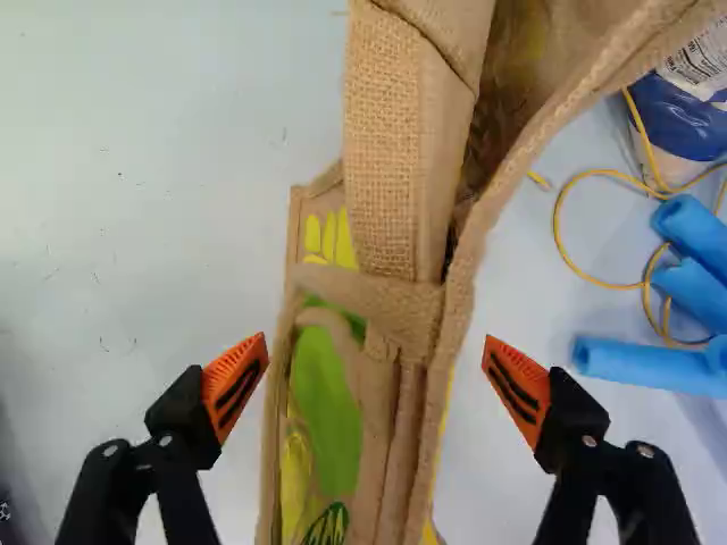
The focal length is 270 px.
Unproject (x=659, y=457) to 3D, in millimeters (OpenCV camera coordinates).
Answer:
(104, 64, 95)

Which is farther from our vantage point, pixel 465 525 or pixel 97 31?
pixel 465 525

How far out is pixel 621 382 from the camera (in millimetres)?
364

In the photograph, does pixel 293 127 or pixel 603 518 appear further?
pixel 603 518

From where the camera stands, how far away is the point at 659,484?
0.087 m

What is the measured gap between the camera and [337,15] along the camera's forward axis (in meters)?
0.343

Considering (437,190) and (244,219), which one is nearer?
(437,190)

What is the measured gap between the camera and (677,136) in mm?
344

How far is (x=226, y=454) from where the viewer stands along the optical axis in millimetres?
350

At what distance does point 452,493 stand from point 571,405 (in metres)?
0.381

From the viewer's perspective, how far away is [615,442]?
42.7cm

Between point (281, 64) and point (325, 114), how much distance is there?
0.263 ft

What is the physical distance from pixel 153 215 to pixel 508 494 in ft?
2.052

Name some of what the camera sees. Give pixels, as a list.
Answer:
- tan bag (385, 148)

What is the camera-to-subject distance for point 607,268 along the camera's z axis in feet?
1.341

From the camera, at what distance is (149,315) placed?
33.1 centimetres

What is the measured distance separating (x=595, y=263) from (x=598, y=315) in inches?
3.07

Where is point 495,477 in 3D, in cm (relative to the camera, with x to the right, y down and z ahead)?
(18.2, 29.1, 40.3)
